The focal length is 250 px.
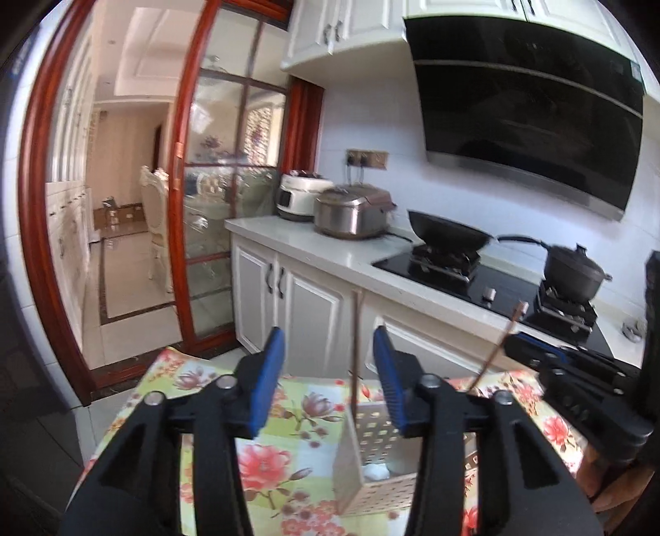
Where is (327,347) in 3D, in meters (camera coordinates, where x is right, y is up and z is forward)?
(-0.006, -0.274, 0.883)

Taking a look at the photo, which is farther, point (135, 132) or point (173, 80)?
point (135, 132)

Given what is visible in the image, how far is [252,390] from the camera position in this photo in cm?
7.9

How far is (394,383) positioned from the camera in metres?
0.087

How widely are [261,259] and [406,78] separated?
3.701 ft

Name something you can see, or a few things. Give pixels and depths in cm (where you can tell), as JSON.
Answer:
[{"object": "white perforated utensil basket", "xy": [378, 429], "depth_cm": 22.4}, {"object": "floral tablecloth", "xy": [289, 452], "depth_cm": 27.7}, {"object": "dark chopstick", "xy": [355, 341]}]

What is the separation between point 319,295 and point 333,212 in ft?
1.133

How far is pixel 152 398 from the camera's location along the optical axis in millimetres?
64

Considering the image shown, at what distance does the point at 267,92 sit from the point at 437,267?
1.319 meters

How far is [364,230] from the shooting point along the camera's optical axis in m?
1.017

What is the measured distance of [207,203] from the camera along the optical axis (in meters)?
1.193

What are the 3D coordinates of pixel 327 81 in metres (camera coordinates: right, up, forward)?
(-0.010, 1.103, 1.182)

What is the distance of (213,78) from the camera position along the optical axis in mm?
921

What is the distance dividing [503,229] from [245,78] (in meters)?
1.487

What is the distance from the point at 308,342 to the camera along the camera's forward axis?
0.950 m

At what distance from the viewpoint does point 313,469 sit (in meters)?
0.256

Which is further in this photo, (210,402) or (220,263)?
(220,263)

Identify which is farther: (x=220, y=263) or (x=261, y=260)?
(x=220, y=263)
